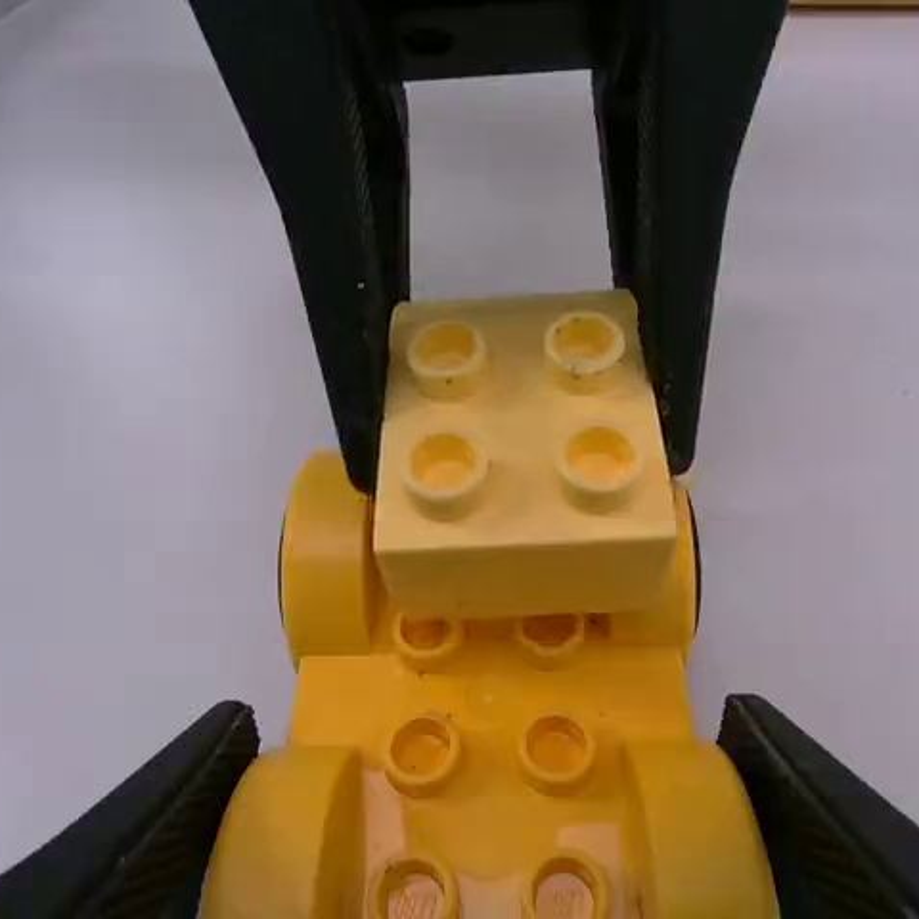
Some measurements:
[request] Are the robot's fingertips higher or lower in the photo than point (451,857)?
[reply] higher
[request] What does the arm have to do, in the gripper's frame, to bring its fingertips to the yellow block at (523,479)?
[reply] 2 millimetres to the right, 36 millimetres up and 2 millimetres forward
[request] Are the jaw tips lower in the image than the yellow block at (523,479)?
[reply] yes
